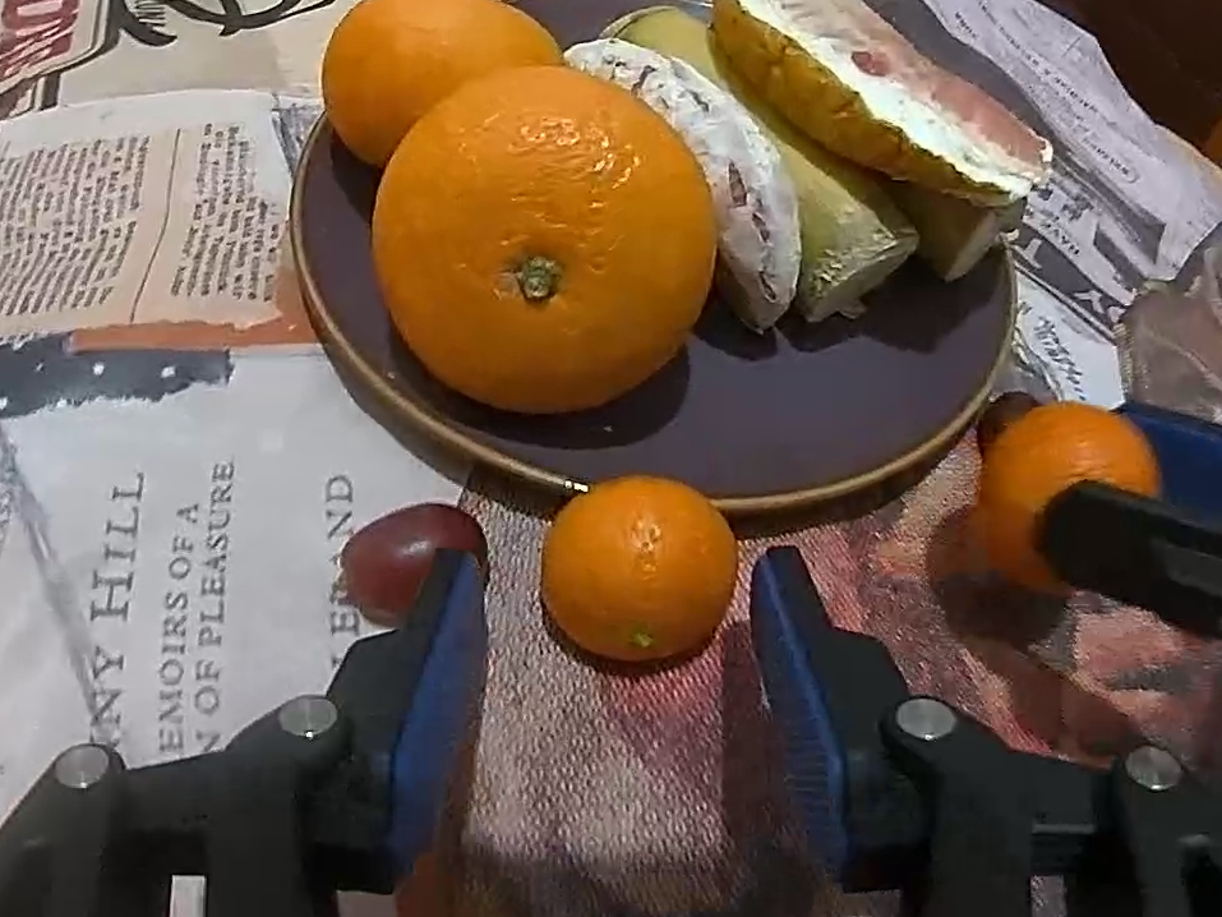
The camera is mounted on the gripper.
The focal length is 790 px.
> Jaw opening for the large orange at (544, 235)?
Approx. 2.5 inches.
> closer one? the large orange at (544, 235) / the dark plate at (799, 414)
The large orange.
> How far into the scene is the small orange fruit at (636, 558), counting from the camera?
Approx. 4.8 inches.
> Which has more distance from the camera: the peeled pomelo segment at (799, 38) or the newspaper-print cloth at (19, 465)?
The peeled pomelo segment.
